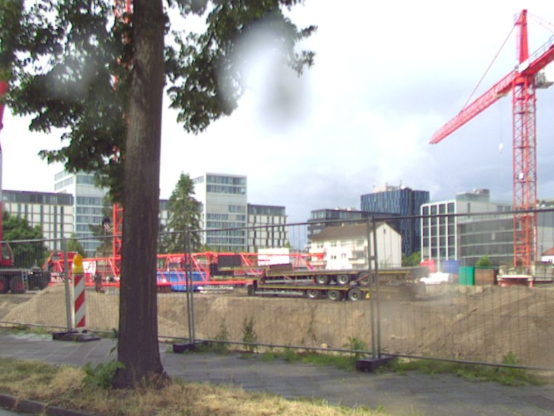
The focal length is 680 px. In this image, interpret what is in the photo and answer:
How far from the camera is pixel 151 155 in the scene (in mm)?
7235

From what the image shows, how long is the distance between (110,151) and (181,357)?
131 inches

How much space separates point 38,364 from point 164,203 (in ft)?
12.2

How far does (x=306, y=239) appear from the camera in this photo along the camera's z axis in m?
9.64

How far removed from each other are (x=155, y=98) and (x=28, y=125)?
220cm

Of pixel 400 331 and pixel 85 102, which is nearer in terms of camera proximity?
pixel 85 102

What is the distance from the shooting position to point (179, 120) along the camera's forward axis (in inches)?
386

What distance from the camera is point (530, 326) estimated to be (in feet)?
96.7

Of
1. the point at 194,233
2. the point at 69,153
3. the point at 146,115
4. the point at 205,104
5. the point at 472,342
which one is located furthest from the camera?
the point at 472,342

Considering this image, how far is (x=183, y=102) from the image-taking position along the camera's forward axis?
9.13m

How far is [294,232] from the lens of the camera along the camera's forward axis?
32.4ft

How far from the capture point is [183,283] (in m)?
11.4

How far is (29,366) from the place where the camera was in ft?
30.1

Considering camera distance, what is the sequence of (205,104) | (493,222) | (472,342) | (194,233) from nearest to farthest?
(493,222)
(205,104)
(194,233)
(472,342)

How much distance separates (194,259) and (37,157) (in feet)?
9.79

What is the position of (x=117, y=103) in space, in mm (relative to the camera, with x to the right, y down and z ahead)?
(-2255, -1429, 9461)

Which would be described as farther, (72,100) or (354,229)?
(354,229)

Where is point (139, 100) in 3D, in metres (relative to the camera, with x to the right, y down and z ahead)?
(-1.49, -1.12, 7.26)

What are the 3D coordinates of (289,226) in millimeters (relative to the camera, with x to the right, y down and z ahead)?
(176, 267, 9986)

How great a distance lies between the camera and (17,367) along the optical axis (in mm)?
9189

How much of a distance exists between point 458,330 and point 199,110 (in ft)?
84.1

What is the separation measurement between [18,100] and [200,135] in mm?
2399
